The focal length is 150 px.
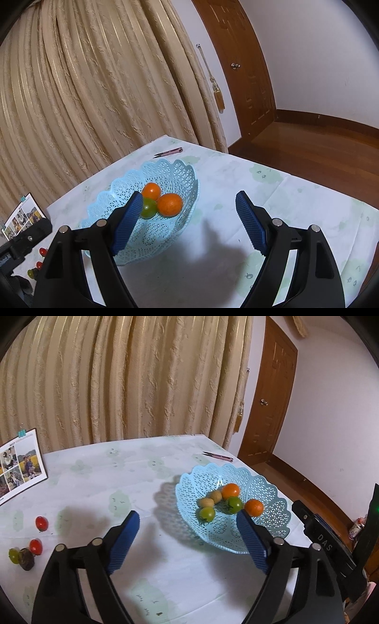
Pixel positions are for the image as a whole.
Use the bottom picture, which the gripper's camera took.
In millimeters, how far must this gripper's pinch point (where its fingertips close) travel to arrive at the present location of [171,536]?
115

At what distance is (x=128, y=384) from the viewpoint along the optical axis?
0.613m

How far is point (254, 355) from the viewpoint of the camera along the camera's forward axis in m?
0.987

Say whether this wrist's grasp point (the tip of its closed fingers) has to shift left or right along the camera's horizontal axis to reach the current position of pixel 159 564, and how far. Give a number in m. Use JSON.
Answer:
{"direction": "left", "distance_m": 0.040}

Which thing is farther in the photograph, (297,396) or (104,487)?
(297,396)

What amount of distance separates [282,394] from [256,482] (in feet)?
6.882

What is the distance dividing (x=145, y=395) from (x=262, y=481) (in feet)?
2.624

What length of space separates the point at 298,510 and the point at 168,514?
8.45 inches

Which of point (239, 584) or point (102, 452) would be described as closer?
point (239, 584)

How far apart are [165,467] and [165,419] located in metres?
0.524

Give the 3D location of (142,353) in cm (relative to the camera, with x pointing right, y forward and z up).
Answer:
(-22.2, 51.9, 58.8)

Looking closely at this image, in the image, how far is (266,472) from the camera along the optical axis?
203.4 cm

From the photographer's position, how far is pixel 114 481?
30.3 centimetres

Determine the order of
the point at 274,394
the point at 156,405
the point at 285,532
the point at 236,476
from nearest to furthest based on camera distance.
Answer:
the point at 285,532 < the point at 236,476 < the point at 156,405 < the point at 274,394

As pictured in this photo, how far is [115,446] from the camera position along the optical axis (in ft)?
1.376

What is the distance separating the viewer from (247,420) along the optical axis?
145.8cm

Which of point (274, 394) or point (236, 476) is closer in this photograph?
point (236, 476)

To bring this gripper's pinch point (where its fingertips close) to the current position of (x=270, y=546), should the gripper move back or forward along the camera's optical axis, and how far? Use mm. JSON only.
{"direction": "back", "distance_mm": 64}

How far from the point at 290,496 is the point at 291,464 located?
65.5 centimetres

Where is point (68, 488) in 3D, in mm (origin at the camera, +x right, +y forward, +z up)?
(-278, 253, -38)

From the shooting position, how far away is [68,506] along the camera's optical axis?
8.55 inches

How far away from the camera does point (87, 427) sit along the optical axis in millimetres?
639

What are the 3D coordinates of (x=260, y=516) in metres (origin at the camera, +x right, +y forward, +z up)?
(0.148, 0.260, -0.090)

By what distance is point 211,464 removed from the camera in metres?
0.315

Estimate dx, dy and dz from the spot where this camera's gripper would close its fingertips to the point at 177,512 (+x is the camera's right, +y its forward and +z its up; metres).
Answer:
(-0.020, 0.130, -0.041)

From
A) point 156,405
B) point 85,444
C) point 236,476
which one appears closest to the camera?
point 236,476
